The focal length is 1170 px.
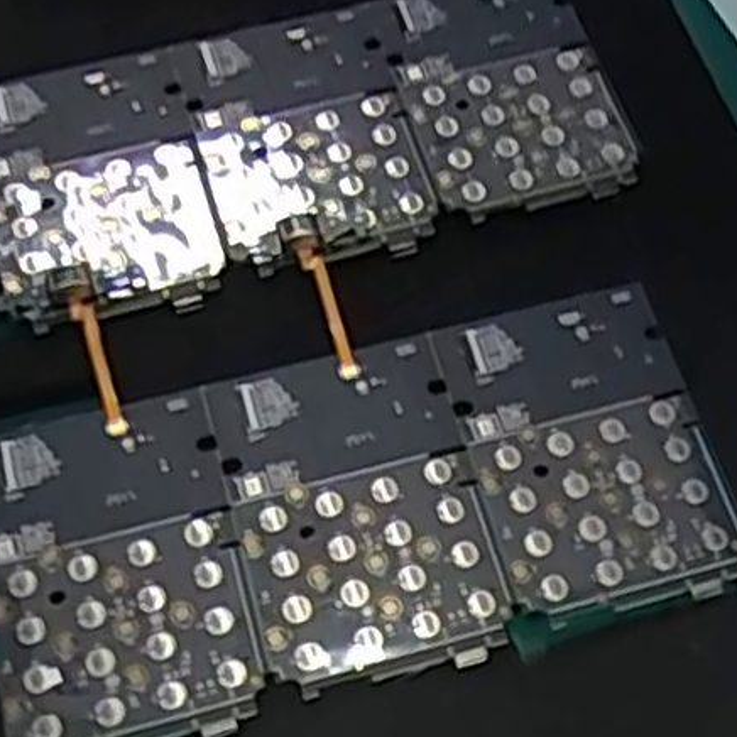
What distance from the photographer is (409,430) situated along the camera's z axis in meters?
0.275

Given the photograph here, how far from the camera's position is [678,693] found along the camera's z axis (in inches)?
9.76

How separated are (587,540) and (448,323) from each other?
65mm

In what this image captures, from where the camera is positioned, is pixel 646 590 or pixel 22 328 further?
pixel 22 328

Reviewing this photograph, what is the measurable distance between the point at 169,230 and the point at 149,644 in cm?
10.9

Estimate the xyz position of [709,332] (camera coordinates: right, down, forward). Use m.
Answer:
(0.090, -0.010, 0.305)

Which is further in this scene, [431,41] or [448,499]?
[431,41]

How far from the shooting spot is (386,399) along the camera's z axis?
0.279 meters

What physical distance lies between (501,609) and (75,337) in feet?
0.402

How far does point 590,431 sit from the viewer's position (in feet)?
0.892

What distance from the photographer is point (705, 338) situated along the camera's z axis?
305 millimetres

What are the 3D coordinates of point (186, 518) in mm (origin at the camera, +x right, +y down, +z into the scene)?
(-41, 34, 264)

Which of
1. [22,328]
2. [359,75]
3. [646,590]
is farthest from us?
[359,75]

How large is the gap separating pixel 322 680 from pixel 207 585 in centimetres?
3.4

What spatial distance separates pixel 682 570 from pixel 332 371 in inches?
3.73

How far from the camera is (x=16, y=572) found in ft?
0.852

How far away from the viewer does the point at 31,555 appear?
0.262 metres

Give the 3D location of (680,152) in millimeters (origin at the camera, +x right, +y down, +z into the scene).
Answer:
(83, -57, 313)

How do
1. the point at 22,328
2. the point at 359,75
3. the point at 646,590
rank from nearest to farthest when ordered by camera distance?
the point at 646,590 < the point at 22,328 < the point at 359,75

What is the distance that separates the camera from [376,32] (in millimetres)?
331

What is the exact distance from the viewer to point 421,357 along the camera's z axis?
0.284 meters

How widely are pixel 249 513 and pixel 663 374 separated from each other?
0.341ft

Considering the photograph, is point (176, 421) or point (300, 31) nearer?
point (176, 421)
